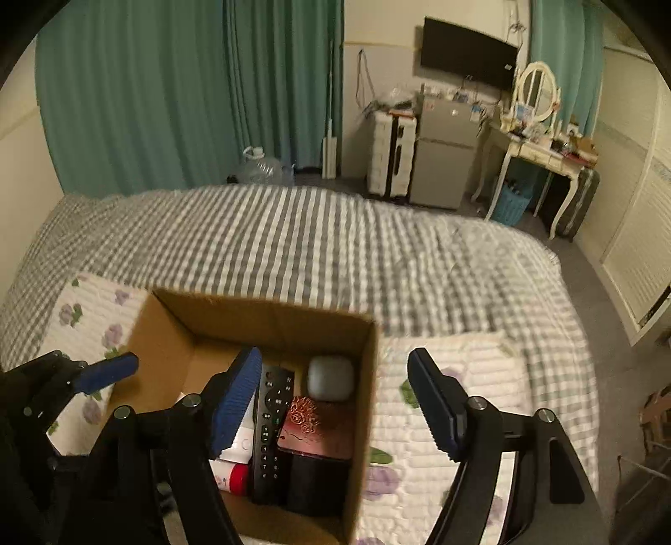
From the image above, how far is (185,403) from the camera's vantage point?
0.069 metres

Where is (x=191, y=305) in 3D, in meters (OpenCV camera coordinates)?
(-0.138, 0.023, 0.220)

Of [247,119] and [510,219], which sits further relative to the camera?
[247,119]

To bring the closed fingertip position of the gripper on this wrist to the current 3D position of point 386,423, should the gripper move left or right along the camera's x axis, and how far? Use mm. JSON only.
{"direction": "right", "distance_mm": 52}

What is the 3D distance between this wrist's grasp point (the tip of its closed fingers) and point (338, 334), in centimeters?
9.9

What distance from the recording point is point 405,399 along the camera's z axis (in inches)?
9.75

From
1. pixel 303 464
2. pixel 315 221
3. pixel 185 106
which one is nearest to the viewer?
pixel 303 464

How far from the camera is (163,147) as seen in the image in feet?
3.564

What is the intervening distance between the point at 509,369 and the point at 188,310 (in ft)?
1.162

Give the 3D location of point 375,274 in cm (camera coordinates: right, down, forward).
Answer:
(5.5, -1.0, 35.6)

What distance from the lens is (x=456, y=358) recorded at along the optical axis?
262 mm

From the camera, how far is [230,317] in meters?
0.232

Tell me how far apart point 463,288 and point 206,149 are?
6.145ft

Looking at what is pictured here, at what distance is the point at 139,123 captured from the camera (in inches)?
33.22

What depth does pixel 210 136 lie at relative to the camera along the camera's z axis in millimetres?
1519

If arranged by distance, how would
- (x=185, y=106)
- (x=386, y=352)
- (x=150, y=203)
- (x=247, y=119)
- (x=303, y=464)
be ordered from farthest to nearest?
1. (x=247, y=119)
2. (x=185, y=106)
3. (x=150, y=203)
4. (x=386, y=352)
5. (x=303, y=464)

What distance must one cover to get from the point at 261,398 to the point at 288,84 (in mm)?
2158

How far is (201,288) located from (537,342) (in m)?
0.448

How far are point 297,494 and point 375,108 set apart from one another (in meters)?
1.979

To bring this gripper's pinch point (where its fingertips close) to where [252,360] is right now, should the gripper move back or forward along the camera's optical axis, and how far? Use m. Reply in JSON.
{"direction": "back", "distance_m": 0.026}

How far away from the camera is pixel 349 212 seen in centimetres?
42.4

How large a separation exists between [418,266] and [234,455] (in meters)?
0.331

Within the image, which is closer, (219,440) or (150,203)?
(219,440)

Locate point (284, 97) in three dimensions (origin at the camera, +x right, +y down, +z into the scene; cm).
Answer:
(-40.4, -147.1, 165.9)

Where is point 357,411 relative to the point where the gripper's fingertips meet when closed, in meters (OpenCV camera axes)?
(0.020, 0.088, 0.096)

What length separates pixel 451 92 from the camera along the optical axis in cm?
124.8

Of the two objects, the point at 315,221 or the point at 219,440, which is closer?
the point at 219,440
